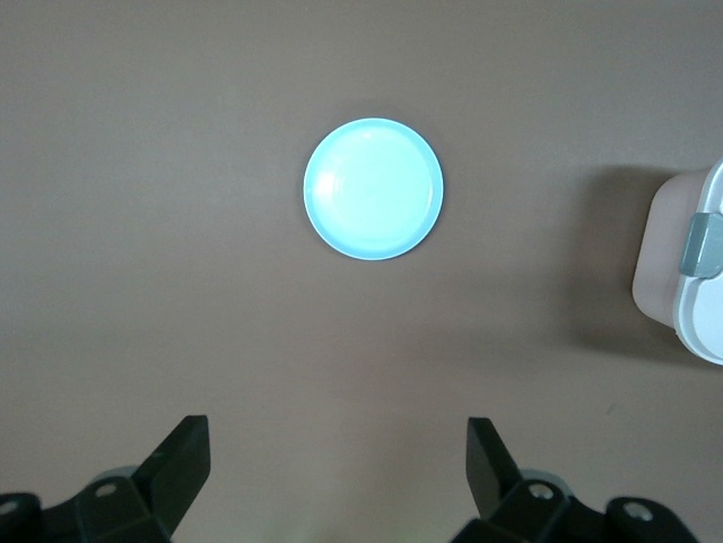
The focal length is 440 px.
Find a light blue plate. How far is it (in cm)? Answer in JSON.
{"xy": [373, 180], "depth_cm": 59.0}
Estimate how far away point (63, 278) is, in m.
0.633
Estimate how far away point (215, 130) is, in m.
0.598
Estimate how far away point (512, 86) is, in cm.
57.5
